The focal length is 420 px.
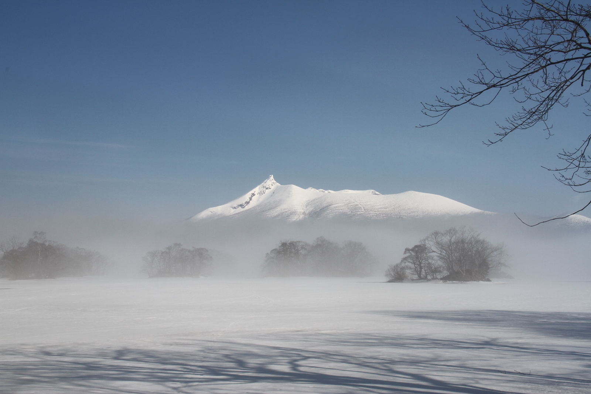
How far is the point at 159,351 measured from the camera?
801 centimetres

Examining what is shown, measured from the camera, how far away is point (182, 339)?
946cm

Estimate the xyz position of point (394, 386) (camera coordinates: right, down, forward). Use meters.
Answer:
(1.22, 2.34, 5.20)

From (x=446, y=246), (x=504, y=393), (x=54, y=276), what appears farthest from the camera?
(x=54, y=276)

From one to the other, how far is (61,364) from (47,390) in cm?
168

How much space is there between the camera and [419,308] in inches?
634

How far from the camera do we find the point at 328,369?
6.29m

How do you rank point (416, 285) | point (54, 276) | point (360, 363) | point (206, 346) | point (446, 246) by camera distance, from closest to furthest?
1. point (360, 363)
2. point (206, 346)
3. point (416, 285)
4. point (446, 246)
5. point (54, 276)

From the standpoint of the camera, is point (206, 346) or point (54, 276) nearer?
point (206, 346)

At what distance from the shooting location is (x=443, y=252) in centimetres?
4778

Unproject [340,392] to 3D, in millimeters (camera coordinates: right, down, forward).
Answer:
(527, 2316, 4977)

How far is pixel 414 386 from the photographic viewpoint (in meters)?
5.16

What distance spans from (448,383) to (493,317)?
8.63m

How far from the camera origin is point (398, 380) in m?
5.49

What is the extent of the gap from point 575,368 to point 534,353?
1.25 meters

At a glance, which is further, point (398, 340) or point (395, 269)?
point (395, 269)

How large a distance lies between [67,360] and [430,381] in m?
5.95

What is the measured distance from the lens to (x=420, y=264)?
48969 millimetres

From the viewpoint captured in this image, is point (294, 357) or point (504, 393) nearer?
point (504, 393)

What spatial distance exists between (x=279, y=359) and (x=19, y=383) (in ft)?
12.3

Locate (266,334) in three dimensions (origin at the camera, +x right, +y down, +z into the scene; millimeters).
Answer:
(-698, 3273, 9992)

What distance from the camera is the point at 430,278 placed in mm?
48531

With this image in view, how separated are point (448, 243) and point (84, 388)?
46.6 meters
